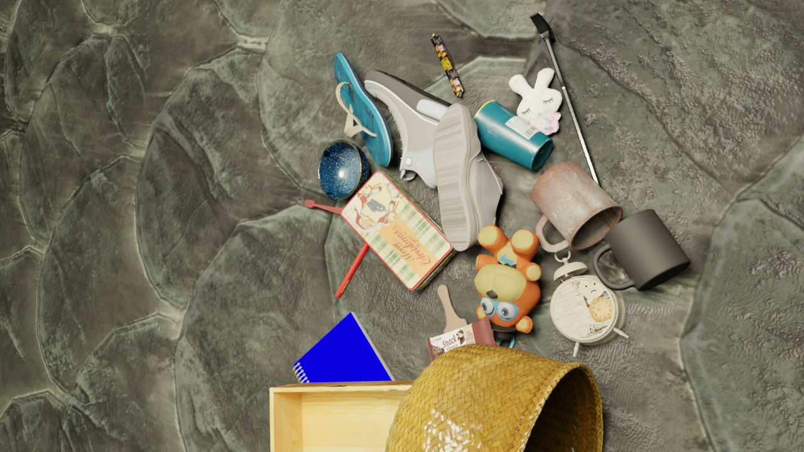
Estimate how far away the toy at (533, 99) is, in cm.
94.7
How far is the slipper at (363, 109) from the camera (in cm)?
110.1
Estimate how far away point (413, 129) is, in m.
1.008
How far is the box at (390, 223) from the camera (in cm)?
101.5
